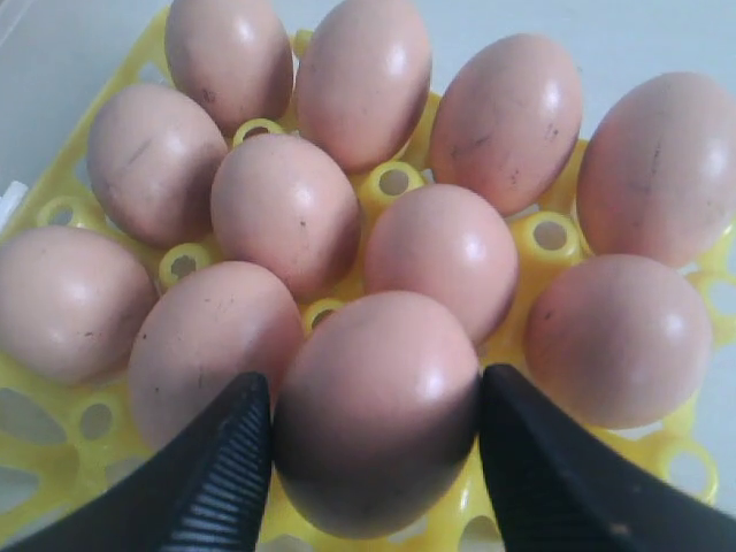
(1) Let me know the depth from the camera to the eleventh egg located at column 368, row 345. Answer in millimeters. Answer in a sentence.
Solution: The range from the camera to the eleventh egg located at column 368, row 345 is 107 mm.
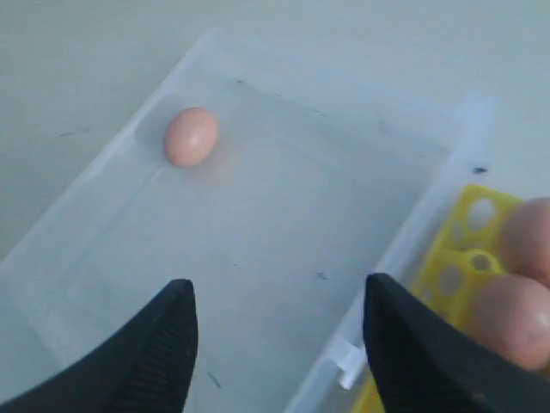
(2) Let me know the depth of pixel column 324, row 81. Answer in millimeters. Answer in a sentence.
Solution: The range from the camera to pixel column 324, row 81 is 382 mm.
